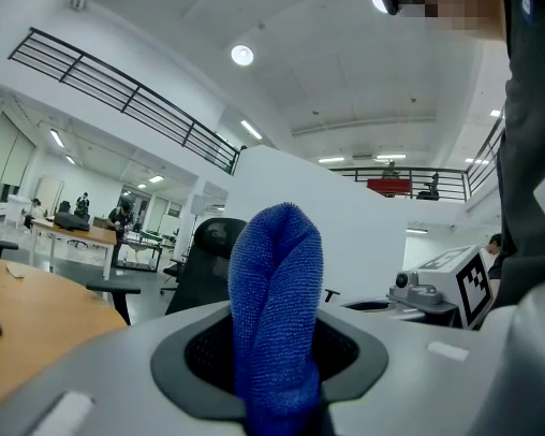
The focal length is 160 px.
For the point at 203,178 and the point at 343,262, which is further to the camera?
the point at 203,178

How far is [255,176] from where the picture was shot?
3906 mm

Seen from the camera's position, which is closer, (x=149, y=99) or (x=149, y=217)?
(x=149, y=99)

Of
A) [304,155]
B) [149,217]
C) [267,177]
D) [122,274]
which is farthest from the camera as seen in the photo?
[304,155]

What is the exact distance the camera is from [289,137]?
21.889 ft

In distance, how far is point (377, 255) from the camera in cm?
209.8

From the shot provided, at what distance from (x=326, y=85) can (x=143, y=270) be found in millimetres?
7028

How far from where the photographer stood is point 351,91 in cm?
415.1

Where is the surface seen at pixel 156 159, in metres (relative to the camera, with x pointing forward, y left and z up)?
(3.002, 2.549, 1.313)

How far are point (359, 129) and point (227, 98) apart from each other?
15.872 feet

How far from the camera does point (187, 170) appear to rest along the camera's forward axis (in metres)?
3.403

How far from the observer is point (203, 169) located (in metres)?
3.736

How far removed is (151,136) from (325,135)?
6.239 meters

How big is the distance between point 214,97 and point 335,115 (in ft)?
13.818

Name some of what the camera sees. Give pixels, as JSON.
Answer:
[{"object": "cloth", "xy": [276, 319]}]

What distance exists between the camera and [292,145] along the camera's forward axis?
6950mm

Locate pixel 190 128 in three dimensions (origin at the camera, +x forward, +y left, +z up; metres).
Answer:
(3.408, 1.974, 2.198)

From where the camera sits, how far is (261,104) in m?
5.031
